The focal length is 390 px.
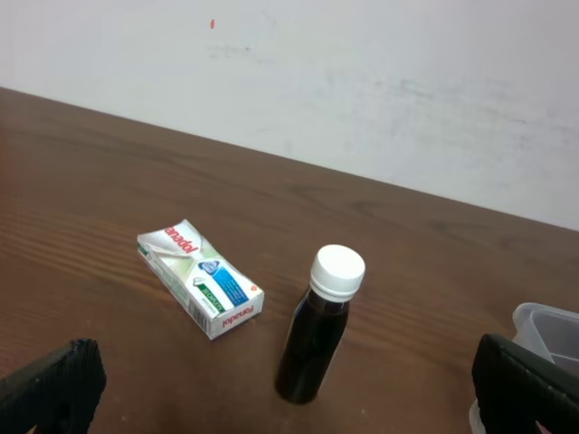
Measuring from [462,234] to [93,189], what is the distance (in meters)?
0.463

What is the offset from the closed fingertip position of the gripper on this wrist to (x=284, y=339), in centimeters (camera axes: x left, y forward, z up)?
(0.1, 21.7, -6.4)

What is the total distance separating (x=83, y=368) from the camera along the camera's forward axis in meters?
0.086

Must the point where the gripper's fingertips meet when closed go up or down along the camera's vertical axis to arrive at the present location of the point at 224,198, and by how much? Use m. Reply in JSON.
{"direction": "up", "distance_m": 0.057}

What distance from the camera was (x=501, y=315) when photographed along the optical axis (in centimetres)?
39.8

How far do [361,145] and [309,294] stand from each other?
39.8 centimetres

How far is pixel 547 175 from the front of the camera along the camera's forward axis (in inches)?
22.58

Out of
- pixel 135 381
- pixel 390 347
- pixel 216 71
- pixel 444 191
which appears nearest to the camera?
pixel 135 381

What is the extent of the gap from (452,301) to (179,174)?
354 millimetres

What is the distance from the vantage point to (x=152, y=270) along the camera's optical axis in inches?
13.59

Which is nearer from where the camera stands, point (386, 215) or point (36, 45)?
point (386, 215)

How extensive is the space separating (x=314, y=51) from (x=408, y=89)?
0.457 feet

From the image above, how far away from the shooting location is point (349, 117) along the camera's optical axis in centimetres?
57.1

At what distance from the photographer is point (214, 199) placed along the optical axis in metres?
0.469

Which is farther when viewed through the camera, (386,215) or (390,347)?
(386,215)

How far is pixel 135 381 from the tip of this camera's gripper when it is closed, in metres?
0.202

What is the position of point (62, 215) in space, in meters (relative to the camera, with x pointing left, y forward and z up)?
(0.229, 0.385, 0.002)

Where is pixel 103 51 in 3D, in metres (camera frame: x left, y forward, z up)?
(0.277, 0.572, 0.247)

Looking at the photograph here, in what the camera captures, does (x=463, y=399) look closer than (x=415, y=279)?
Yes

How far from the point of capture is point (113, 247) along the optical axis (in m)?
0.360

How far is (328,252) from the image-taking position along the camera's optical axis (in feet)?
0.751

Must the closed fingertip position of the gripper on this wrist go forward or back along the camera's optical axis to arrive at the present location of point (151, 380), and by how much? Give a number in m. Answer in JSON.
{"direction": "forward", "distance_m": 0.163}

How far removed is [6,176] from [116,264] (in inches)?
7.80

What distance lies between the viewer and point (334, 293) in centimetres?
22.2

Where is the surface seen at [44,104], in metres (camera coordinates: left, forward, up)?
(0.387, 0.603, 0.178)

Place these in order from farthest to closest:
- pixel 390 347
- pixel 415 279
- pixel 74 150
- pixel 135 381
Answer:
1. pixel 74 150
2. pixel 415 279
3. pixel 390 347
4. pixel 135 381

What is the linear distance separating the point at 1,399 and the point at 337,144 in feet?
1.842
